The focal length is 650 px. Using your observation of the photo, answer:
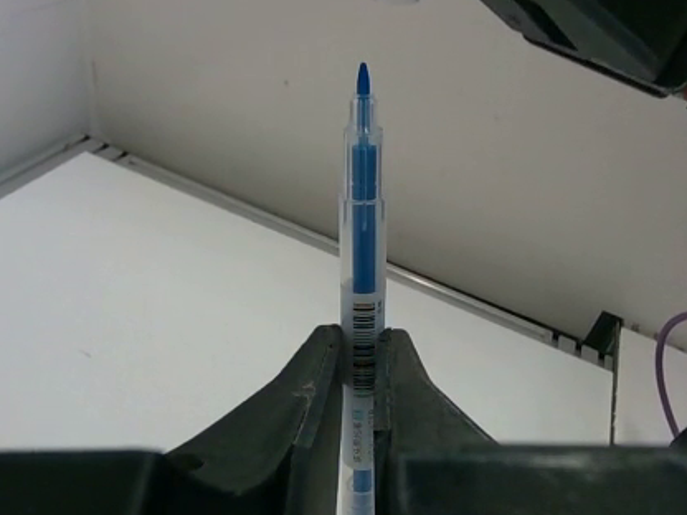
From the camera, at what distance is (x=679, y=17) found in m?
0.14

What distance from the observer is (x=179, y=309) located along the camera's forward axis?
0.65m

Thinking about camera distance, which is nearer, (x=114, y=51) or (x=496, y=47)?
(x=496, y=47)

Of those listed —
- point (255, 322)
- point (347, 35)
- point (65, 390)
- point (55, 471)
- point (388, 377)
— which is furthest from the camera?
point (347, 35)

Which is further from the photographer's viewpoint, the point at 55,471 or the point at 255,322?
the point at 255,322

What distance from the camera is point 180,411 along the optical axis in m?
0.56

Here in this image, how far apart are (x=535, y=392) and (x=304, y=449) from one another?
25.02 inches

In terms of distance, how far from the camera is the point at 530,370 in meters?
0.69

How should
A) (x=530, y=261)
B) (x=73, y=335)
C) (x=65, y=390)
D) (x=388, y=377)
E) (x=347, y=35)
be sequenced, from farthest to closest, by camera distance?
(x=530, y=261), (x=347, y=35), (x=73, y=335), (x=65, y=390), (x=388, y=377)

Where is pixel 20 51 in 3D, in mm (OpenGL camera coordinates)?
(-372, 237, -770)

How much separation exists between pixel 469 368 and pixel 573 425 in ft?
0.39

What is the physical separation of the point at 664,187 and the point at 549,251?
0.500 feet

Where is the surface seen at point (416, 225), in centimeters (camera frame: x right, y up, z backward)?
(9.5, 4.1, -82.5)

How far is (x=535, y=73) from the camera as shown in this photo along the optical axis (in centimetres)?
67.7

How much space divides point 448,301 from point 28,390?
0.46 metres

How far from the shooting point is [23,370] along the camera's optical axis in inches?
21.95

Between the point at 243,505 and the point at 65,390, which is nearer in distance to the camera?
the point at 243,505

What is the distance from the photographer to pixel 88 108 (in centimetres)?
90.6

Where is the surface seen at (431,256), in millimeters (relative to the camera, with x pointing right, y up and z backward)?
(116, 1, -840)

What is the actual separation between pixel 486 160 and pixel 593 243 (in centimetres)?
16.2

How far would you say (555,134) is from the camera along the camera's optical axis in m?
0.70

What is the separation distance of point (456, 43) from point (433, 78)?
0.152 feet

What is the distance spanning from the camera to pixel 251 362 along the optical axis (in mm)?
619
